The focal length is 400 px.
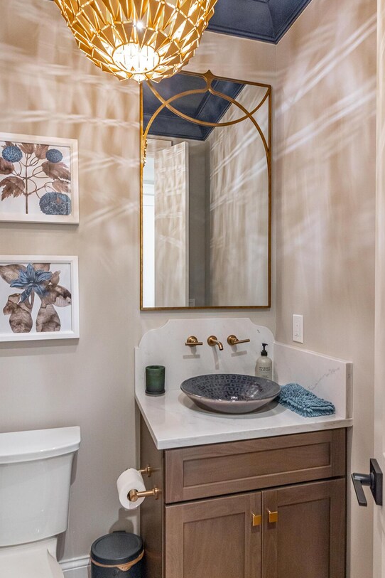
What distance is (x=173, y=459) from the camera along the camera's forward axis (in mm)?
1332

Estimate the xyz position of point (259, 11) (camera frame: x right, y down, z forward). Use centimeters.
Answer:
(32, -134, 194)

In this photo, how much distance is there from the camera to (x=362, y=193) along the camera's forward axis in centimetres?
144

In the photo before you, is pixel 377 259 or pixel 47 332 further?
pixel 47 332

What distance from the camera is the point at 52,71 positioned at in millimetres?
1760

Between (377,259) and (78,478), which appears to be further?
(78,478)

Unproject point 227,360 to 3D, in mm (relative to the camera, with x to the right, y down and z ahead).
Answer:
(176, 356, 1990)

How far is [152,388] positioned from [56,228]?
83cm

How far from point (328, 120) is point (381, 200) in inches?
35.8

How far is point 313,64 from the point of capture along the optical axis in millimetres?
1721

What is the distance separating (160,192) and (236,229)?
0.42 metres

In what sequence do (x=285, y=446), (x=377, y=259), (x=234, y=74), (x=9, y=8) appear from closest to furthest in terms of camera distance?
(x=377, y=259) < (x=285, y=446) < (x=9, y=8) < (x=234, y=74)

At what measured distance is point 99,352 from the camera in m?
1.83

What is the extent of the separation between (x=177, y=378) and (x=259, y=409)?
465 mm

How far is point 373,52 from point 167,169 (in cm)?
94

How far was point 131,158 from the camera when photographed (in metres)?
1.87

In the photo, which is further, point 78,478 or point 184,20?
point 78,478

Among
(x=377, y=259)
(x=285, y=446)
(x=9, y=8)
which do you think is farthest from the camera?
(x=9, y=8)

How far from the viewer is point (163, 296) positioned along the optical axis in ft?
6.25

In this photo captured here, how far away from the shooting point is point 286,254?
1.96 m

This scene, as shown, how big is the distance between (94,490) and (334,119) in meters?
1.90

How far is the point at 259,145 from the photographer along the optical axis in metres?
2.04

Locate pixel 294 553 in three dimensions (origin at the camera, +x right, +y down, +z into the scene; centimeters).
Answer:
(37, 97, 145)
